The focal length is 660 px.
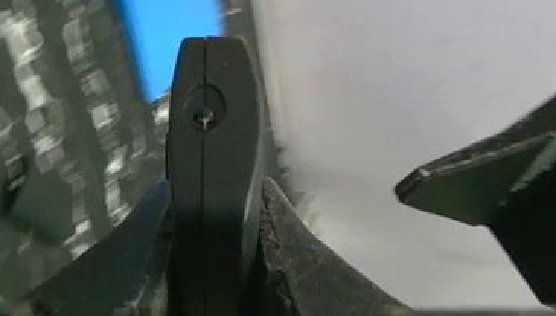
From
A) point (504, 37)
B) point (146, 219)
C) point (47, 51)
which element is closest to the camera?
point (146, 219)

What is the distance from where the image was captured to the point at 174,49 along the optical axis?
561 millimetres

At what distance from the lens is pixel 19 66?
15.22 inches

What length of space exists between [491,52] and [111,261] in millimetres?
729

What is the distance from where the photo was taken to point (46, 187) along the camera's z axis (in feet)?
1.35

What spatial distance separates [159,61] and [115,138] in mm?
85

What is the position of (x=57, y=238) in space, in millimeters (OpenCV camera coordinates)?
(-143, 52, 421)

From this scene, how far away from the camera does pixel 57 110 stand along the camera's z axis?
1.380 feet

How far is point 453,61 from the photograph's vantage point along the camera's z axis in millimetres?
777

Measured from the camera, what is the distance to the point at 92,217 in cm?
45.8

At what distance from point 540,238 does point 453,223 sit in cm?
60.9

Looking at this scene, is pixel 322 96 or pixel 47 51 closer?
pixel 47 51

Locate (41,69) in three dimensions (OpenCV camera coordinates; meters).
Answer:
(-0.151, -0.056, 0.407)

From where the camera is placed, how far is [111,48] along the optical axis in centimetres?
47.9

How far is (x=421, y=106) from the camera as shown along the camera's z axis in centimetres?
81.1

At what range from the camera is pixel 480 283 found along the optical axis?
87.9cm

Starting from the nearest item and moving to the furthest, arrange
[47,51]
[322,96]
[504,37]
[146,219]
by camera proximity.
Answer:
[146,219]
[47,51]
[504,37]
[322,96]

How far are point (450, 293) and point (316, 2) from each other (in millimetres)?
419

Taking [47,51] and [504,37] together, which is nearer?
[47,51]

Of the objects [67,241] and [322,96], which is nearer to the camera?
[67,241]

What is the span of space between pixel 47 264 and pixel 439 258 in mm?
592

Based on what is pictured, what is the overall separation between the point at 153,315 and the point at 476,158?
166 millimetres

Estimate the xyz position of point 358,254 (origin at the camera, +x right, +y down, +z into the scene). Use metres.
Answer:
(0.108, 0.129, 0.924)
